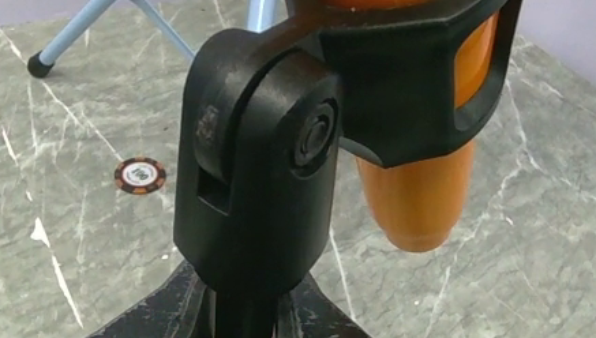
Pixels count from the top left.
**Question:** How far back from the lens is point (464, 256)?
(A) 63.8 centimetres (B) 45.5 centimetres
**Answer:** B

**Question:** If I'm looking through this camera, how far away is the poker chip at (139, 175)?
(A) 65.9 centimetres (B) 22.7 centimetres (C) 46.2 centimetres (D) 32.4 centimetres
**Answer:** C

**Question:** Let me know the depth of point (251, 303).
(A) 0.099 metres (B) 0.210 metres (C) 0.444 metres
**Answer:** A

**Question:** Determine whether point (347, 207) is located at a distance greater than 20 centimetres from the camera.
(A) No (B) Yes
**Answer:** B

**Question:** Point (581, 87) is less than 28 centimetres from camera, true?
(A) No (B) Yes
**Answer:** A

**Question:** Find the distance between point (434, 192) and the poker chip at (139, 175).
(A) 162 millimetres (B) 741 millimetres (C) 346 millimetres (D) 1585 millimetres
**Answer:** C

